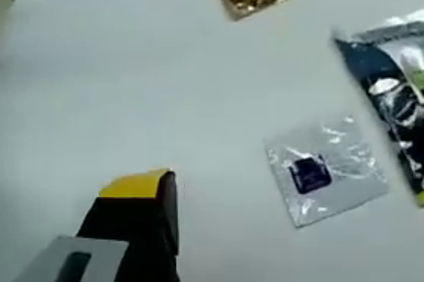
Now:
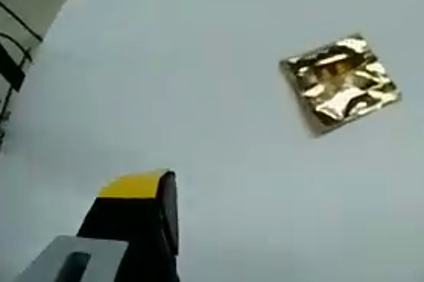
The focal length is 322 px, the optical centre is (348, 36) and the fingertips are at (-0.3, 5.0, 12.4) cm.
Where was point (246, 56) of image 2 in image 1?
out of view
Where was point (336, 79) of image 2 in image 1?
out of view
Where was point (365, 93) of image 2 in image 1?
out of view
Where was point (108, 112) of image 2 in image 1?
[81, 29]
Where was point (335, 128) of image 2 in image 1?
[248, 15]
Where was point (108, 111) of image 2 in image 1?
[81, 29]
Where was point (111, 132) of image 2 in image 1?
[84, 41]
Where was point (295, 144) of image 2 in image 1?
[219, 27]
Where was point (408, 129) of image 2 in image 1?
[296, 15]
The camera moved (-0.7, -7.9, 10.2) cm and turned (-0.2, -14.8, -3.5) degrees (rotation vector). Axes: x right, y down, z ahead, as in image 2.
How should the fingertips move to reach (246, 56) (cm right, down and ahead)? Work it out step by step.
In image 1: out of view, so can't triangulate
Depth: about 22.5 cm
Right of the camera: about -7.4 cm
Down from the camera: about 1.5 cm
Offset = (right, down, depth) - fingertips = (-7.4, 1.5, 22.5) - (-0.3, 5.0, 12.4) = (-7.1, -3.5, 10.1) cm
Between the fingers? no
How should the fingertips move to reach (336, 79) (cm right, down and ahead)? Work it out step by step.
In image 1: out of view, so can't triangulate
Depth: about 21.3 cm
Right of the camera = (x - centre x) * depth / focal length = (336 - 348) * 21.3 / 322 = -0.8 cm
Down from the camera = (y - centre y) * depth / focal length = (79 - 36) * 21.3 / 322 = 2.8 cm
Offset = (right, down, depth) - fingertips = (-0.8, 2.8, 21.3) - (-0.3, 5.0, 12.4) = (-0.5, -2.2, 8.9) cm
Between the fingers? no
